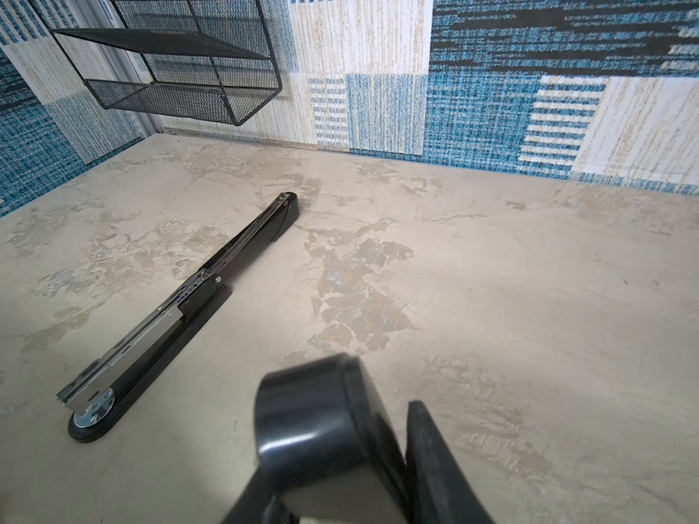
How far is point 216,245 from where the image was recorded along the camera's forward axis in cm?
36.7

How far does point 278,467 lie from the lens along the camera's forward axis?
6.1 cm

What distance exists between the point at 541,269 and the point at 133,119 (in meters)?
0.841

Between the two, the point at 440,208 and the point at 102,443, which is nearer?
the point at 102,443

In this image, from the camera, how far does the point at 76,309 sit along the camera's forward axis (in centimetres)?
32.1

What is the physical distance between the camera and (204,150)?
0.568m

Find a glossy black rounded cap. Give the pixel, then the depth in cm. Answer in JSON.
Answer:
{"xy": [316, 422], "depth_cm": 6.1}

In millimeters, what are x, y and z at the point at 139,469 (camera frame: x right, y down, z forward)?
(-147, 136, 210)

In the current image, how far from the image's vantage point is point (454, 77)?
1.306 feet

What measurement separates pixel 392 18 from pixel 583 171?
32.6 centimetres

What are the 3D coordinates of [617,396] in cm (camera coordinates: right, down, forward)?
(19.0, 8.9, 20.6)

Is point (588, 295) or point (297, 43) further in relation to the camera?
point (297, 43)

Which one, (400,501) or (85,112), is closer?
(400,501)

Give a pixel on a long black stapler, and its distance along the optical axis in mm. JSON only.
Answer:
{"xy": [176, 312], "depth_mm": 269}

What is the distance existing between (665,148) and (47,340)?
2.346 feet

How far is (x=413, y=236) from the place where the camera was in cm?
34.0

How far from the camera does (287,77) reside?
1.639 ft

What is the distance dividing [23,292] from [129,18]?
0.488m

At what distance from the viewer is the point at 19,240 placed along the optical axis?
423mm
